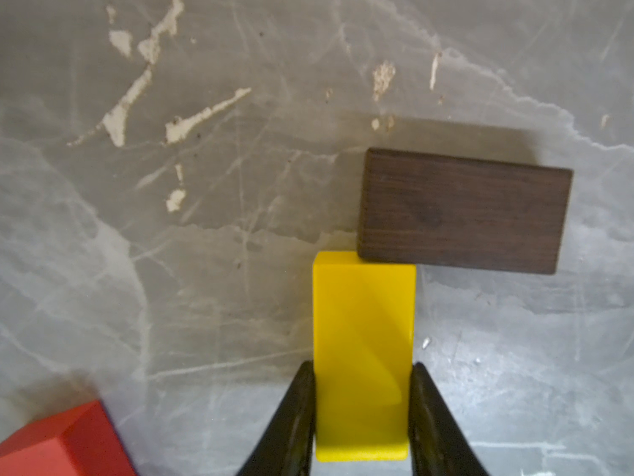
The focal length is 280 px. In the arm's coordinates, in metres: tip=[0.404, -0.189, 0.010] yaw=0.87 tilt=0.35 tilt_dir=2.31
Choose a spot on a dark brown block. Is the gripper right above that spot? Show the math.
Dark brown block: pixel (463, 211)
Going straight down, the gripper lands at: (357, 377)
Error right in the picture ≈ 0.031 m
Error up in the picture ≈ 0.053 m
Picture right, in the arm's axes = (cos(yaw), sin(yaw)) = (cos(0.87), sin(0.87)) = (0.645, 0.764)
Picture up, in the arm's axes = (-sin(yaw), cos(yaw)) = (-0.764, 0.645)
Move = error right * picture right + error up * picture up = 0.031 * (0.645, 0.764) + 0.053 * (-0.764, 0.645) = (-0.020, 0.058) m
Target = tip + move = (0.404, -0.189) + (-0.020, 0.058) = (0.384, -0.131) m
Distance to move = sqrt((-0.020)^2 + 0.058^2) = 0.061 m
Lined up (within 0.02 m)? 0.061 >= 0.02, so no
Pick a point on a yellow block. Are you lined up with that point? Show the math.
Yellow block: pixel (362, 353)
Going straight down, the gripper lands at: (357, 377)
Error right in the picture ≈ 0.001 m
Error up in the picture ≈ 0.014 m
Picture right, in the arm's axes = (cos(yaw), sin(yaw)) = (cos(0.87), sin(0.87)) = (0.645, 0.764)
Picture up, in the arm's axes = (-sin(yaw), cos(yaw)) = (-0.764, 0.645)
Move = error right * picture right + error up * picture up = 0.001 * (0.645, 0.764) + 0.014 * (-0.764, 0.645) = (-0.010, 0.010) m
Target = tip + move = (0.404, -0.189) + (-0.010, 0.010) = (0.394, -0.179) m
Distance to move = sqrt((-0.010)^2 + 0.010^2) = 0.014 m
Lined up (within 0.02 m)? 0.014 < 0.02, so yes
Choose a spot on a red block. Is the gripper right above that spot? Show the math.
Red block: pixel (54, 447)
Going straight down, the gripper lands at: (357, 377)
Error right in the picture ≈ -0.092 m
Error up in the picture ≈ -0.012 m
Picture right, in the arm's axes = (cos(yaw), sin(yaw)) = (cos(0.87), sin(0.87)) = (0.645, 0.764)
Picture up, in the arm's axes = (-sin(yaw), cos(yaw)) = (-0.764, 0.645)
Move = error right * picture right + error up * picture up = -0.092 * (0.645, 0.764) + (-0.012) * (-0.764, 0.645) = (-0.050, -0.078) m
Target = tip + move = (0.404, -0.189) + (-0.050, -0.078) = (0.354, -0.267) m
Distance to move = sqrt((-0.050)^2 + (-0.078)^2) = 0.093 m
Lined up (within 0.02 m)? 0.093 >= 0.02, so no
